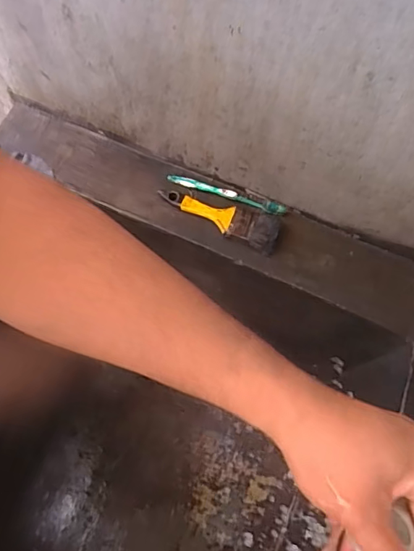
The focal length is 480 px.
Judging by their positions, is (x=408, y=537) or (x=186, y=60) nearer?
(x=408, y=537)

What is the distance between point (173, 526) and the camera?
3.342 ft

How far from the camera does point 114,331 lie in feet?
0.97

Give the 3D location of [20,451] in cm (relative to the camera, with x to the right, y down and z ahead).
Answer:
(-38.4, 35.4, 104.5)

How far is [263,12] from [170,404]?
0.88 m

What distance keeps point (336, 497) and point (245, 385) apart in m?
0.08

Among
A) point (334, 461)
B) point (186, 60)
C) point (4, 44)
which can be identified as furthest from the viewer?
point (4, 44)

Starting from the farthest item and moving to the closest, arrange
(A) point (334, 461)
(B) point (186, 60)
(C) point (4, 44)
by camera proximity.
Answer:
(C) point (4, 44) > (B) point (186, 60) > (A) point (334, 461)

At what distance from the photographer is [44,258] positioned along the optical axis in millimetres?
282

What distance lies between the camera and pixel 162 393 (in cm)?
114.6

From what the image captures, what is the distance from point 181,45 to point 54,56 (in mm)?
212

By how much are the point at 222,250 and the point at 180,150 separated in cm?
16.1

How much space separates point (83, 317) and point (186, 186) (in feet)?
1.54

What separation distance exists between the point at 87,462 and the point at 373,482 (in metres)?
0.88

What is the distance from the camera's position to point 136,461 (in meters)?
1.06

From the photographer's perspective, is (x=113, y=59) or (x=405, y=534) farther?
(x=113, y=59)

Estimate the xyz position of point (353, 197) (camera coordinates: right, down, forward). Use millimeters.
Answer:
(191, -106, 621)

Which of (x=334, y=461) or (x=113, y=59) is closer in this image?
(x=334, y=461)

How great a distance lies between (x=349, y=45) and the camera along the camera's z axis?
0.41 meters

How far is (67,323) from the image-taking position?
11.67 inches

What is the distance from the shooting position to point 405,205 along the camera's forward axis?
589mm

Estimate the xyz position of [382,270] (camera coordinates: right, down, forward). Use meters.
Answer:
(0.256, -0.012, 0.706)

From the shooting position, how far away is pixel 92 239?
0.29m
